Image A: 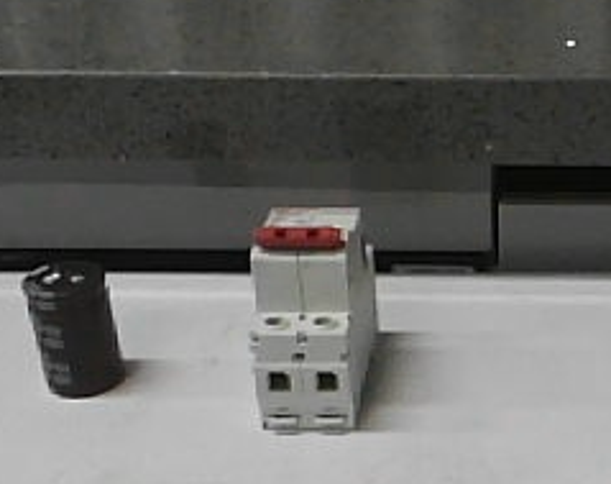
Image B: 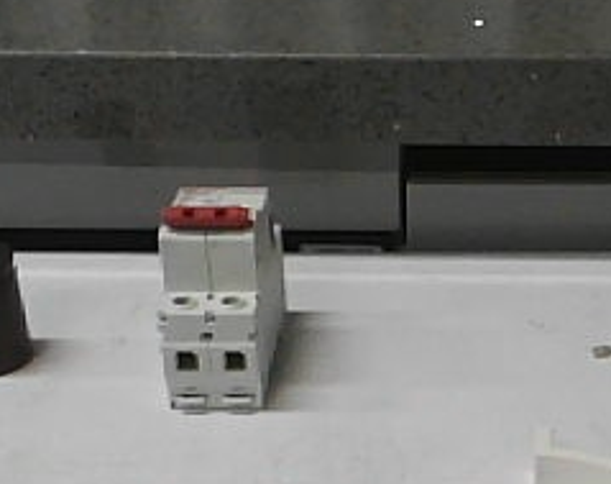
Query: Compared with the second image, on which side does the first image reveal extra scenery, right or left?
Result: Left.
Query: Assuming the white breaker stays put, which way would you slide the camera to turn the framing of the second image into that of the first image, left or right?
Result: Left.
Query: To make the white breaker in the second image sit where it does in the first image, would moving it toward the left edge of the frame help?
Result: No.
